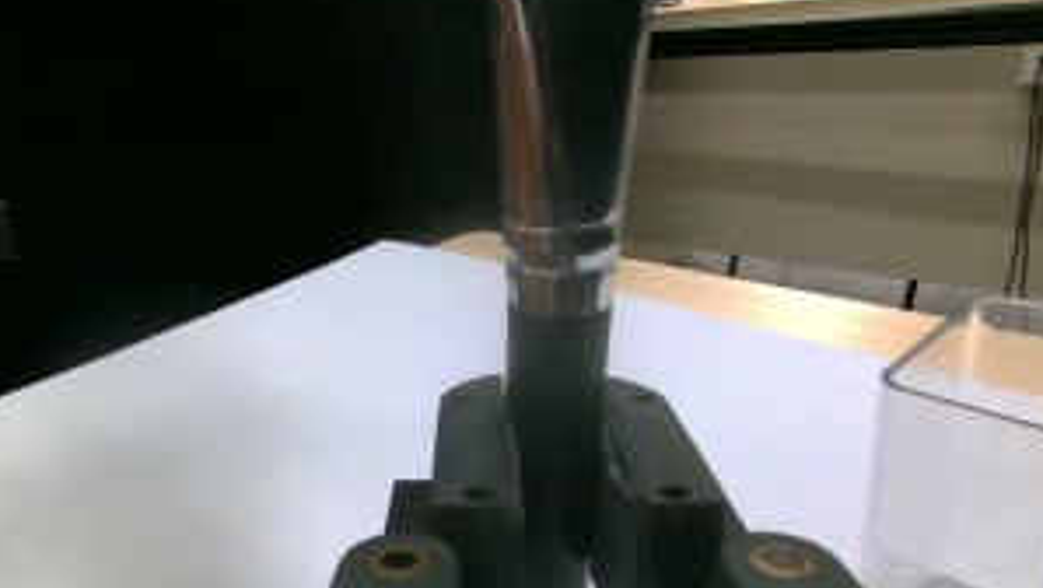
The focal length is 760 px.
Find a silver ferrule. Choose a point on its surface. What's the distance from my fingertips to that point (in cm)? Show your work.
Where the fingertips would meet: at (541, 438), depth: about 11.2 cm
Silver ferrule: at (572, 19), depth: about 6.5 cm
Forward = object depth - fingertip depth = 6.5 - 11.2 = -4.7 cm
Right of the fingertips: about -0.1 cm
Down from the fingertips: about -3.9 cm
Straight-line distance = sqrt(forward^2 + right^2 + down^2) = sqrt((-4.7)^2 + (-0.1)^2 + (-3.9)^2) = 6.1 cm
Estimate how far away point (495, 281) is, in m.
0.535
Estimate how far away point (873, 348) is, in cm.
42.8
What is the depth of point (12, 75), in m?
0.782
